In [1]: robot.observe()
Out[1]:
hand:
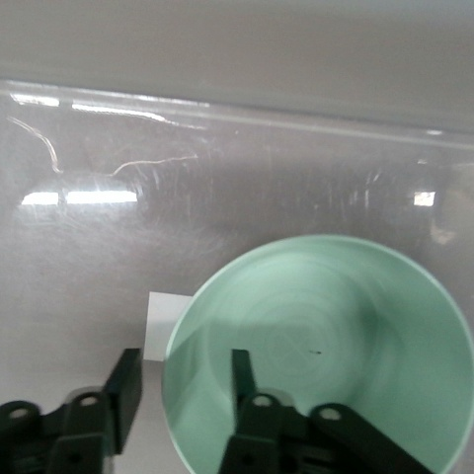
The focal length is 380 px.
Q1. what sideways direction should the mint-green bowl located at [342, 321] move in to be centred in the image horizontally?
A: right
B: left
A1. B

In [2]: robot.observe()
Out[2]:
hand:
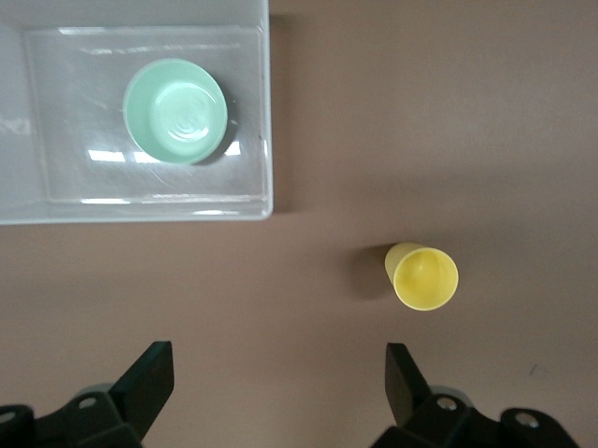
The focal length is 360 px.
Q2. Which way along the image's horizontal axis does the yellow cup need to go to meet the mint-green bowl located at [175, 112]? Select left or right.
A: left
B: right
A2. A

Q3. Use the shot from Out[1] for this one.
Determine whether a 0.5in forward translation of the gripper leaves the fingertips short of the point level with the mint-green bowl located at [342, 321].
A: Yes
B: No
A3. A

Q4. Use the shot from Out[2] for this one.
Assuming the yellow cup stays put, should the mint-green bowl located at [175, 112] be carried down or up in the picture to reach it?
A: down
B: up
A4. A

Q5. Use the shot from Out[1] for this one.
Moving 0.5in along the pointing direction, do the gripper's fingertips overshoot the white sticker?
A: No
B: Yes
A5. A

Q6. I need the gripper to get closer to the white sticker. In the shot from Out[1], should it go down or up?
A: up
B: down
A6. A

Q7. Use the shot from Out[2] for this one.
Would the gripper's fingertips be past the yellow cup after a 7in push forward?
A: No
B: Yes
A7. A

